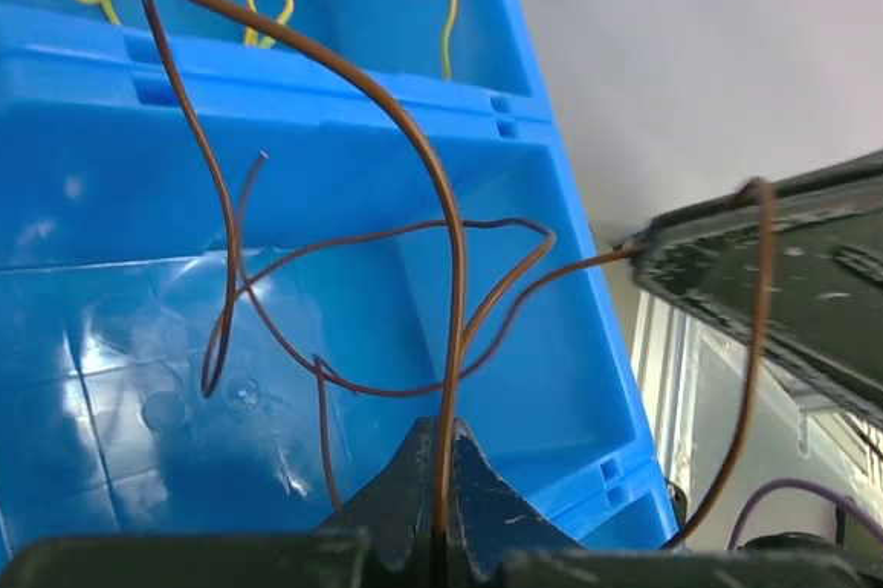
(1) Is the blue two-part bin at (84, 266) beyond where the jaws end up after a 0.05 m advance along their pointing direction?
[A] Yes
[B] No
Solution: [A]
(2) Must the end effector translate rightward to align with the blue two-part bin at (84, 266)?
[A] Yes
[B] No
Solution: [B]
